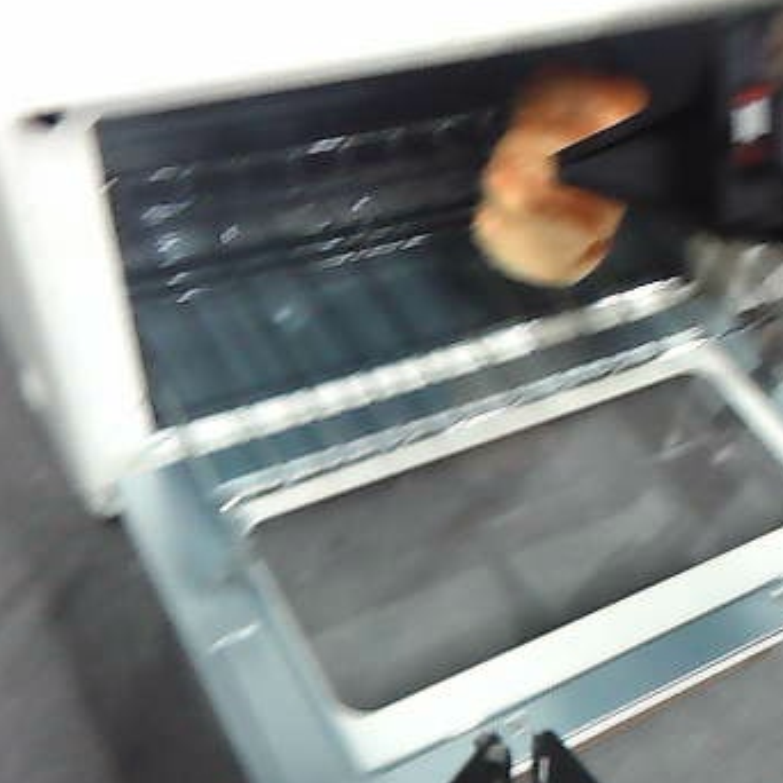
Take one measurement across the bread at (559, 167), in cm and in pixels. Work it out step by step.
Physical size ~ 8.1 cm
Endpoints: (535, 283), (579, 73)
Size in pixels = sqrt((579 - 535)**2 + (283 - 73)**2) = 215 px
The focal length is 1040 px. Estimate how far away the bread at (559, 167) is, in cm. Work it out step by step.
Depth = focal length * physical size / size in pixels = 1040 * 8.1 / 215 = 39.2 cm
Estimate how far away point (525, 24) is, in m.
0.298
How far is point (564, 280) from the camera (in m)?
0.431
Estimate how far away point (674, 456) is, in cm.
48.4
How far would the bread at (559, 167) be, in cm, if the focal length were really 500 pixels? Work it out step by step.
Depth = focal length * physical size / size in pixels = 500 * 8.1 / 215 = 18.8 cm
